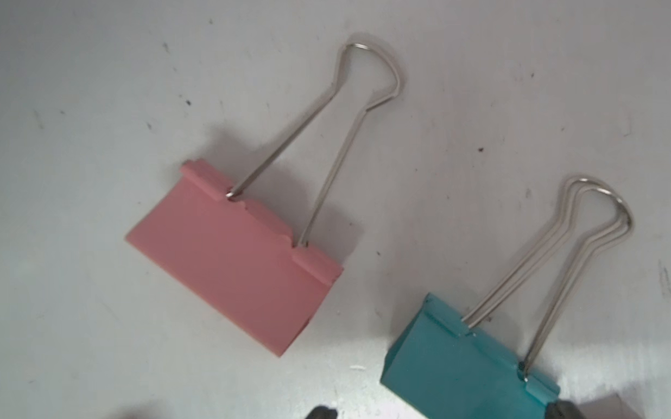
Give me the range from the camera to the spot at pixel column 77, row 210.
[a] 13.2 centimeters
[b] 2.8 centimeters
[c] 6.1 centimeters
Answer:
[a]
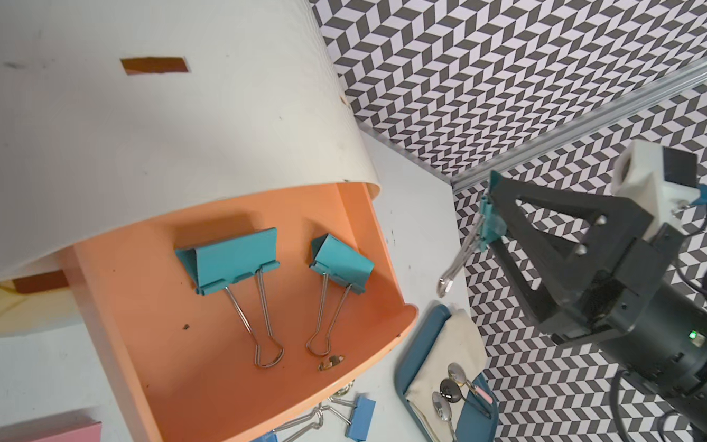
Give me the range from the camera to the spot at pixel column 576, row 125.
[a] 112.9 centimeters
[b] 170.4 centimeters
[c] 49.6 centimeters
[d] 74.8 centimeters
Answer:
[d]
